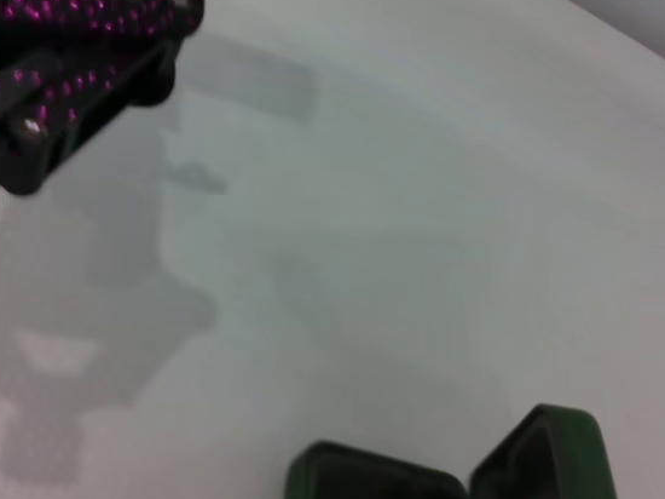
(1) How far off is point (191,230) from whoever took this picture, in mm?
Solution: around 326 millimeters
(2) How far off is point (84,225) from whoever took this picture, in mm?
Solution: around 301 millimeters
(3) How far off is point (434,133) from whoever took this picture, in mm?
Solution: around 457 millimeters
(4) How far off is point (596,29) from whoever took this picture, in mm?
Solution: around 662 millimeters
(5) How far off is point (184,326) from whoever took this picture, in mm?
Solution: around 298 millimeters
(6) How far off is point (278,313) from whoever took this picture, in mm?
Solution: around 325 millimeters
